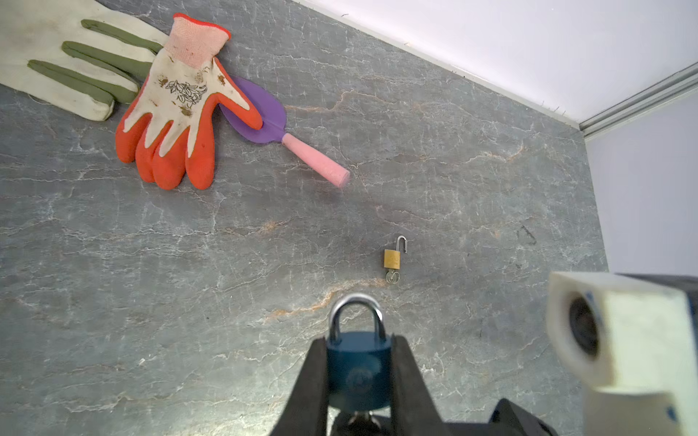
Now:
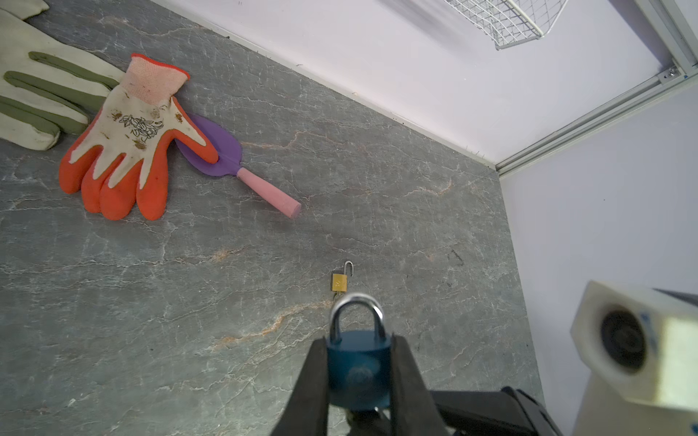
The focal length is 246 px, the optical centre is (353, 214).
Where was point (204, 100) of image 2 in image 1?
[246, 61]
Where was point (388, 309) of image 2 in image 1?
[445, 291]
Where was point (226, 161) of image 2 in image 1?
[270, 126]
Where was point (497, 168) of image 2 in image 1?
[582, 127]
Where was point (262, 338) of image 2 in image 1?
[312, 313]
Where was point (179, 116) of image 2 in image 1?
[221, 77]
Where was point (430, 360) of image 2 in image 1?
[493, 349]
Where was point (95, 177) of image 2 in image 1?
[146, 145]
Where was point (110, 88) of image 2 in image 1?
[155, 53]
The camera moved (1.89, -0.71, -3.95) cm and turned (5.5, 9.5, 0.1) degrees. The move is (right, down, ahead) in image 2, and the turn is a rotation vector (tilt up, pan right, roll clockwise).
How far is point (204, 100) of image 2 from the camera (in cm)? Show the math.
Match in image 1: (246, 61)
Lens distortion: small, but non-square pixels can throw off triangulation
Depth by eye: about 38.4 cm
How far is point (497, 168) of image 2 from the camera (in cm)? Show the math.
Match in image 1: (582, 127)
Lens distortion: small
With the camera's turn undone = (582, 127) rotated by (-5.5, -9.5, -0.1) degrees = (511, 161)
Disparity in x = 511 - 497 = 14 px
Pixels from centre = 511 - 353 = 158 px
Depth = (focal length * move right - pixels from centre * move ahead) / disparity = (246 * 1.89 - 158 * (-3.95)) / 14 = (464.94 - (-624.1)) / 14 = 1089.04 / 14 = 77.8 cm
